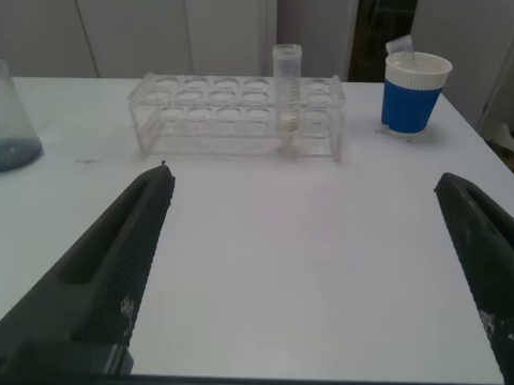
What's the camera depth reading for the cup at pixel (x=418, y=71)? Answer: Roughly 43.3 cm from the viewpoint.
Please check if the cup at pixel (x=418, y=71)'s width goes beyond 3 cm. Answer: Yep
how big is the cup at pixel (x=418, y=71) lengthwise Answer: Roughly 10.1 cm at its longest.
